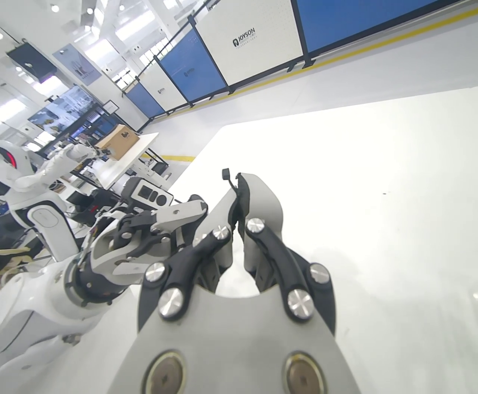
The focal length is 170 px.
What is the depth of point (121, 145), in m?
1.538
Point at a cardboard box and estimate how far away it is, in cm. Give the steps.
Pixel: (121, 138)
Edges: (109, 133), (127, 151)
Apparent span = √((127 − 109)² + (151 − 133)²) = 25 px
Real span ≈ 23.2 cm
Distance = focal length × real span ÷ apparent span = 170 × 23.2 ÷ 25 = 157.8 cm
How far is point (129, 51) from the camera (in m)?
4.302
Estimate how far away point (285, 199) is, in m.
0.321
